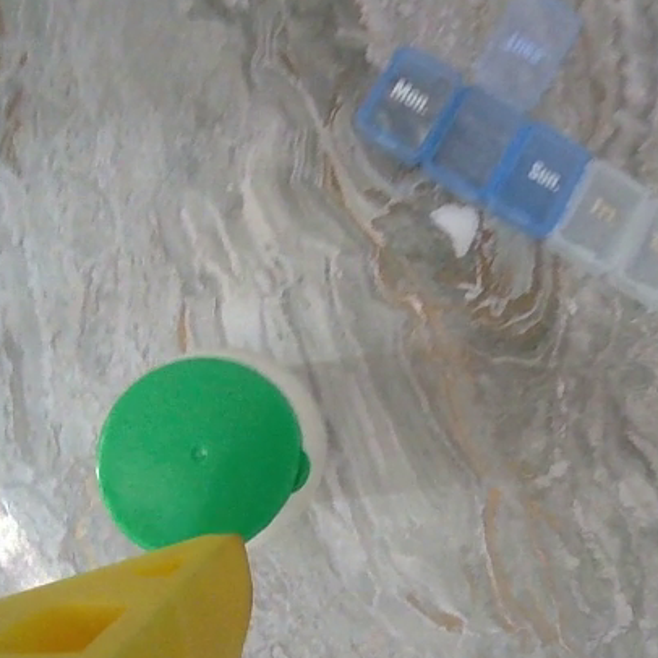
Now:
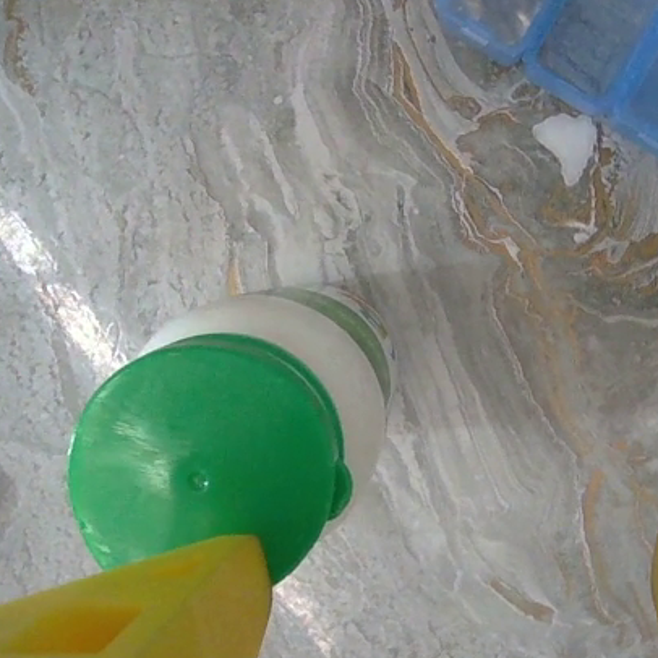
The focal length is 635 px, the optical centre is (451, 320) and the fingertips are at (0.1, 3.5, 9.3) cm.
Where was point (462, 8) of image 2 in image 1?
[376, 125]
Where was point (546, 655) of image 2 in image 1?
out of view
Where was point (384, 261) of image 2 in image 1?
[313, 313]
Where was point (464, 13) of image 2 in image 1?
[377, 128]
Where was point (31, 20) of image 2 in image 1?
[27, 121]
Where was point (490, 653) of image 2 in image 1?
out of view
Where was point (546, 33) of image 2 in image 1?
[439, 143]
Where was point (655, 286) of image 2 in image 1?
[530, 333]
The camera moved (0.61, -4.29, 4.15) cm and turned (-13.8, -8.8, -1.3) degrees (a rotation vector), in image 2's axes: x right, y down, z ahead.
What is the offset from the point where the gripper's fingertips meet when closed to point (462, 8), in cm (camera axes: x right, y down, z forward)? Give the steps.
Same point in image 1: (376, 125)
Lens distortion: small
Without the rotation = (376, 125) rotated by (13.8, 8.8, 1.3) degrees = (478, -59)
Shift in y = -59 - 8 = -67 px
Pixels from centre = -59 - 320 = -379 px
Depth = (focal length * move down - pixels from centre * move ahead) / shift = (635 * (-4.29) - (-379) * 4.15) / (-67) = (-2724.15 - (-1572.85)) / (-67) = -1151.3 / (-67) = 17.2 cm
Right of the camera = (x - centre x) * depth / focal length = (462 - 451) * 17.2 / 635 = 0.3 cm
Down from the camera = (y - centre y) * depth / focal length = (8 - 320) * 17.2 / 635 = -8.5 cm
Offset = (right, down, depth) - fingertips = (0.3, -8.5, 17.2) - (0.1, 3.5, 9.3) = (0.2, -12.0, 7.9) cm
Between the fingers? no
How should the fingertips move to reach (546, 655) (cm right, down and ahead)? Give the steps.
Same point in image 1: out of view, so can't triangulate
Depth ~ 21.0 cm
Right of the camera = (x - centre x) * depth / focal length = (546 - 451) * 21.0 / 635 = 3.1 cm
Down from the camera = (y - centre y) * depth / focal length = (655 - 320) * 21.0 / 635 = 11.1 cm
Offset = (right, down, depth) - fingertips = (3.1, 11.1, 21.0) - (0.1, 3.5, 9.3) = (3.0, 7.6, 11.7) cm
Between the fingers? no
